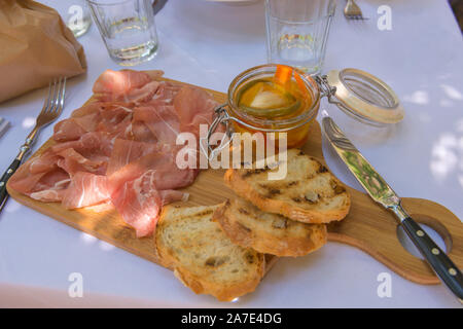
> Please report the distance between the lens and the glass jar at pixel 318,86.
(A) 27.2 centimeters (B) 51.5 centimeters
B
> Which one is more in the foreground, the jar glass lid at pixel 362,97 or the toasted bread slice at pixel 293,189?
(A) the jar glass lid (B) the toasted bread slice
B
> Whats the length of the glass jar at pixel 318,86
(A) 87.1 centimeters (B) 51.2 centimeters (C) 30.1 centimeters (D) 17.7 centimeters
D
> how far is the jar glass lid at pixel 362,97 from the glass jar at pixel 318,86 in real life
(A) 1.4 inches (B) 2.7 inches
B
